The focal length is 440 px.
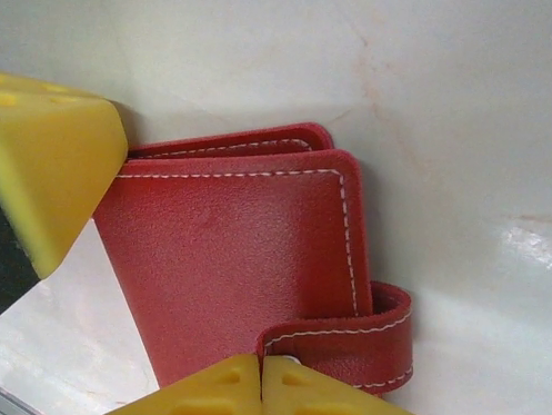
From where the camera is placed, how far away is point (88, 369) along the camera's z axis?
0.677 ft

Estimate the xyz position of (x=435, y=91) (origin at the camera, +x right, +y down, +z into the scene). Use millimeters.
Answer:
(30, -21, 83)

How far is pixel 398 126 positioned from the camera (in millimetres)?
89

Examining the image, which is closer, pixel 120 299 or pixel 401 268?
pixel 401 268

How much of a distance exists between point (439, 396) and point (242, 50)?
10.1 cm

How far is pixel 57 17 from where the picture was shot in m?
0.112

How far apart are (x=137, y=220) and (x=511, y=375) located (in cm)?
10.0

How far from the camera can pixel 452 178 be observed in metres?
0.089

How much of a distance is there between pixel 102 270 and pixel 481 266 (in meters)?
0.127

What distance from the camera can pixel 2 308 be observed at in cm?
8.6

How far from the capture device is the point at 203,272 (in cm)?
11.1

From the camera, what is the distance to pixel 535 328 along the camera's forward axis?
0.316 ft

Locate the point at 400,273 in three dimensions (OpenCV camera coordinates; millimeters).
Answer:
(29, 16, 104)

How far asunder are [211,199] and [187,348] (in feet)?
0.177

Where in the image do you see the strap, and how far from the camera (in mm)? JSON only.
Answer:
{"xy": [349, 337], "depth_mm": 93}

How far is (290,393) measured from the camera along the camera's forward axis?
2.86 inches

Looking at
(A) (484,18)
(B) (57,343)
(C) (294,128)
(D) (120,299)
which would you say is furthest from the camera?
(B) (57,343)

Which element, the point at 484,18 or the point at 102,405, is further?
the point at 102,405
